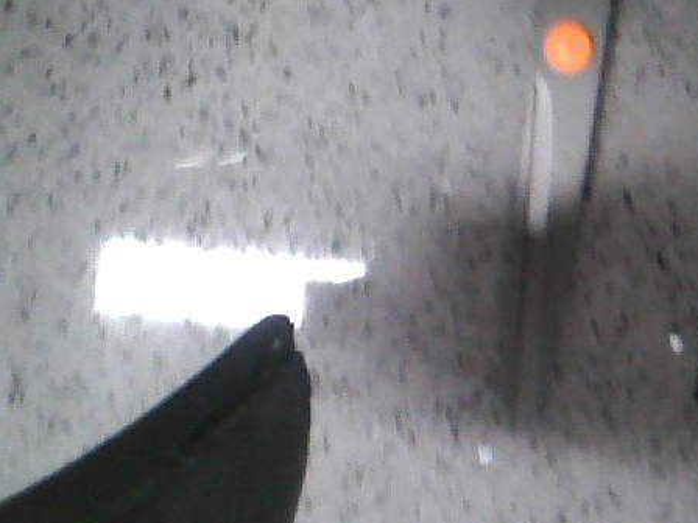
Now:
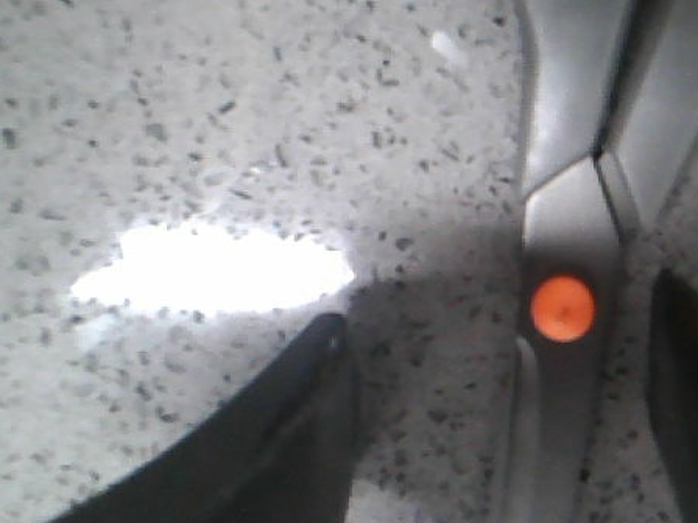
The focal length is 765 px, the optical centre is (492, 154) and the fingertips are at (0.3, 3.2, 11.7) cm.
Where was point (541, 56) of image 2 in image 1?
out of view
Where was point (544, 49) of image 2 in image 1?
out of view
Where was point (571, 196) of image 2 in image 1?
out of view
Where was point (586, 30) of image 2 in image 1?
out of view
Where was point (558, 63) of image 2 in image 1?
out of view
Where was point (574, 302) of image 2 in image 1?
[576, 41]
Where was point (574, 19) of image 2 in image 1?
out of view
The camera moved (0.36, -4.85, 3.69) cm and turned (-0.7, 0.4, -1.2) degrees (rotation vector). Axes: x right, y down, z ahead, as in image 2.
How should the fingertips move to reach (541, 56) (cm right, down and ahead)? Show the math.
Same point in image 1: out of view, so can't triangulate
Depth by eye ~ 11.9 cm
Right of the camera = (x - centre x) * depth / focal length = (541 - 492) * 11.9 / 765 = 0.8 cm
Down from the camera = (y - centre y) * depth / focal length = (56 - 154) * 11.9 / 765 = -1.5 cm
Offset = (right, down, depth) - fingertips = (0.8, -1.5, 11.9) - (0.3, 3.2, 11.7) = (0.5, -4.7, 0.2) cm
Between the fingers? no
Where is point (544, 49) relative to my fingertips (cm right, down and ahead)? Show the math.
Same point in image 1: out of view, so can't triangulate
Depth by eye ~ 11.8 cm
Right of the camera = (x - centre x) * depth / focal length = (544 - 492) * 11.8 / 765 = 0.8 cm
Down from the camera = (y - centre y) * depth / focal length = (49 - 154) * 11.8 / 765 = -1.6 cm
Offset = (right, down, depth) - fingertips = (0.8, -1.6, 11.8) - (0.3, 3.2, 11.7) = (0.5, -4.8, 0.1) cm
Between the fingers? no
